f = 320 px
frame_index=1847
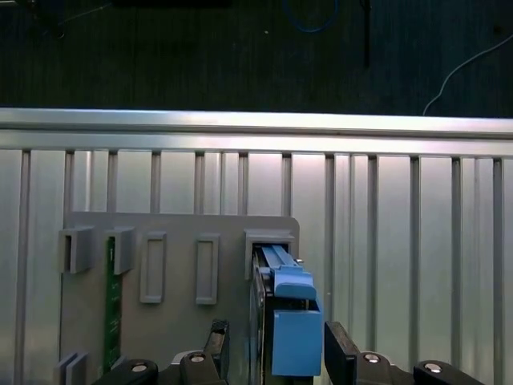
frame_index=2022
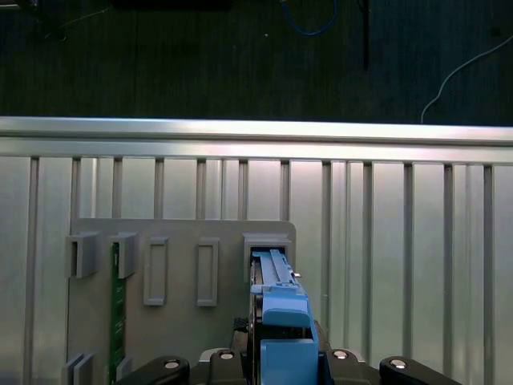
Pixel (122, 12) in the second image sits 1130 mm from the camera.
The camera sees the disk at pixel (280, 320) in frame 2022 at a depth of 112 mm.
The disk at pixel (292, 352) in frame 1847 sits 129 mm from the camera.
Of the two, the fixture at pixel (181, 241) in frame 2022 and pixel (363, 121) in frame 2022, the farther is pixel (363, 121) in frame 2022.
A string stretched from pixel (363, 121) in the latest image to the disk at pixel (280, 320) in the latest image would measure 1142 mm.
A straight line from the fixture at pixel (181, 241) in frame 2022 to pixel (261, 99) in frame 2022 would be 932 mm long.
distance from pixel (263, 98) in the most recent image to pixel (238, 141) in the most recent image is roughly 883 mm
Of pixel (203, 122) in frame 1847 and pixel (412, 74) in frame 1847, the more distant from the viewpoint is pixel (412, 74) in frame 1847.
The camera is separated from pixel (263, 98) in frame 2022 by 1133 mm.
